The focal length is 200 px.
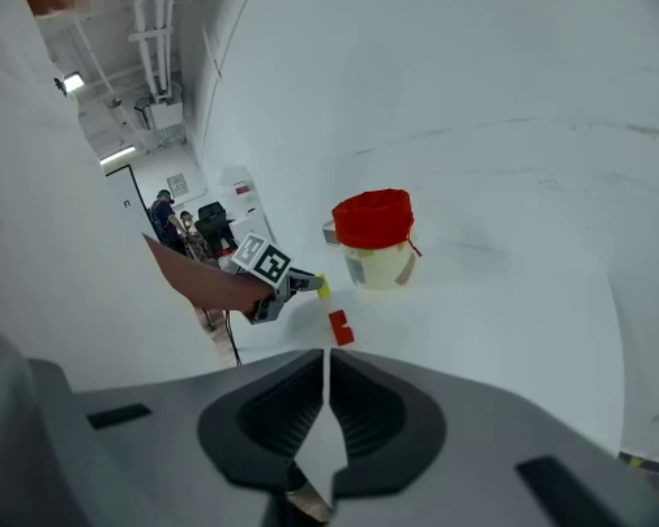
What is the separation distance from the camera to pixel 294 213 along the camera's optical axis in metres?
1.224

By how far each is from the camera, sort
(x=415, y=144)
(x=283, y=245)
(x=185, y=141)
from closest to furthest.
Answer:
(x=415, y=144), (x=283, y=245), (x=185, y=141)

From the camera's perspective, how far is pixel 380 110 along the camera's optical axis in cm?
47.7

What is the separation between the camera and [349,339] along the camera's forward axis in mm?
340

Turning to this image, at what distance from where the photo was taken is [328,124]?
2.143ft

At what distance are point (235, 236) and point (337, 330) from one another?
169.1 cm

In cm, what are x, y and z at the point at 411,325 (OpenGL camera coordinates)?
(14.9, -11.3, -33.7)

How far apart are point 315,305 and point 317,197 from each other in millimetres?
642

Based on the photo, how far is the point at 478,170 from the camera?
0.377 meters

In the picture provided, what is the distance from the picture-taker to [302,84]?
2.059 ft

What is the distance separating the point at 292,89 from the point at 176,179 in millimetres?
4926

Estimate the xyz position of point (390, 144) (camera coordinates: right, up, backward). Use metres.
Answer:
(0.184, 0.354, -0.516)

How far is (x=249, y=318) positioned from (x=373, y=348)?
0.238m

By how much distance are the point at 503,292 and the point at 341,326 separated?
326 mm

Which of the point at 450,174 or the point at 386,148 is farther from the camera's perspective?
the point at 386,148

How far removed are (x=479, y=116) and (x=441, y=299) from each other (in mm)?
412

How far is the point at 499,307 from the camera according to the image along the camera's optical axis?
0.965ft

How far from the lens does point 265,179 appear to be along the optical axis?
4.407 ft

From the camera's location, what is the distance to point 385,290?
0.444 meters

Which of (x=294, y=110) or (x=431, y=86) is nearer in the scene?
(x=431, y=86)

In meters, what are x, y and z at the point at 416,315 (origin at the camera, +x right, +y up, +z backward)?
(0.166, -0.099, -0.354)

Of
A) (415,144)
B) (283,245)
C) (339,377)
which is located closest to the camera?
(339,377)

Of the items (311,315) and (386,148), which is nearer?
(311,315)
